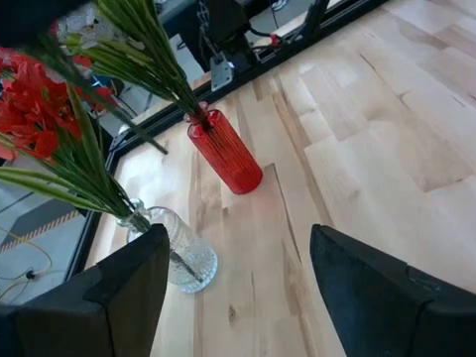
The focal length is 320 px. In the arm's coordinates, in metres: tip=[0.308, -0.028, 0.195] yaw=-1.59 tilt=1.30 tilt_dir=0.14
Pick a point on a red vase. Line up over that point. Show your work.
Red vase: at (224, 153)
Where the gripper would land: below the picture
Offset right in the picture ≈ -0.066 m
Offset up in the picture ≈ 0.267 m
Picture right, in the arm's axes = (cos(yaw), sin(yaw)) = (cos(-1.59), sin(-1.59)) = (-0.019, -1.000)
Picture up, in the arm's axes = (-sin(yaw), cos(yaw)) = (1.000, -0.019)
Move = offset right · picture right + offset up · picture up = -0.066 · (-0.019, -1.000) + 0.267 · (1.000, -0.019) = (0.268, 0.061) m
New position = tip + move = (0.308, -0.028) + (0.268, 0.061) = (0.576, 0.033) m
Distance to move = √(0.268² + 0.061²) = 0.275 m
Lined up before moving (within 0.02 m)? 0.275 ≥ 0.02, so no
